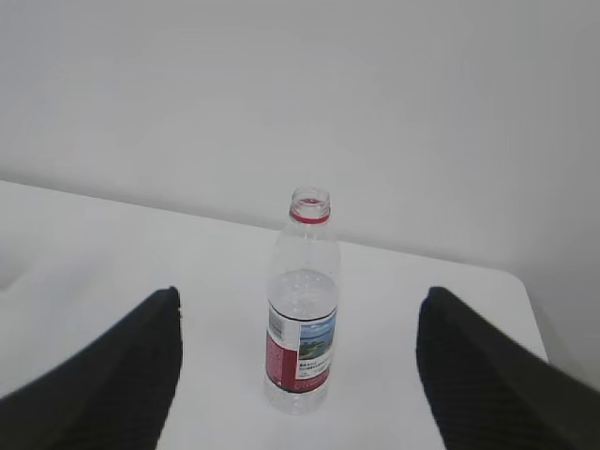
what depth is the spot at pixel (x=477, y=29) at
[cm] 49.5 cm.
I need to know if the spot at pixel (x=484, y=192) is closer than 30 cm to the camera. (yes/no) No
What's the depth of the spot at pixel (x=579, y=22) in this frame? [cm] Roughly 47.1 cm.
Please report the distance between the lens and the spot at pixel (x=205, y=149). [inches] Roughly 25.9 in from the viewpoint.
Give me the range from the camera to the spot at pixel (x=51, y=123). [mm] 691 mm from the camera.
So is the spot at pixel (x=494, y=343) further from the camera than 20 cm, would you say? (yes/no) No
